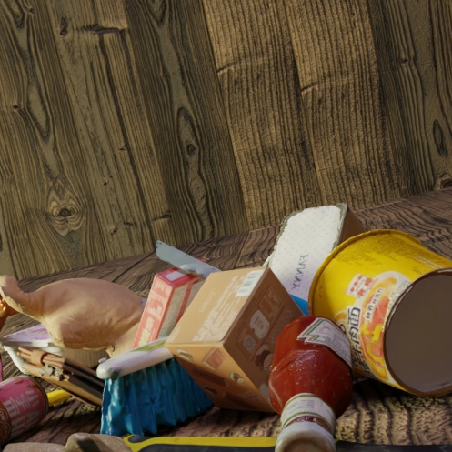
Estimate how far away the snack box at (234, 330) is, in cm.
76.0
